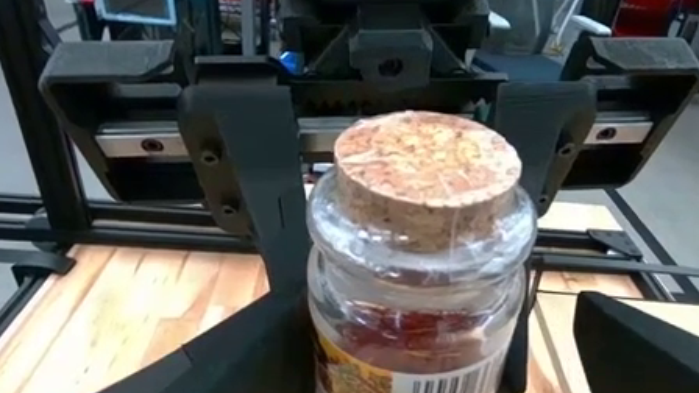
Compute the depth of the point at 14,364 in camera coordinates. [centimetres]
It's about 49.3 cm away.
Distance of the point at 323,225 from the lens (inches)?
3.2 in or so.
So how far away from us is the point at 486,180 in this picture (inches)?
Somewhere near 3.0 in.
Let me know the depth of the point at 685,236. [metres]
Looks like 2.198 m.
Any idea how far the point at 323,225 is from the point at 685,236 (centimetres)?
Roughly 264.0 cm in a straight line.
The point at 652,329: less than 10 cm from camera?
yes
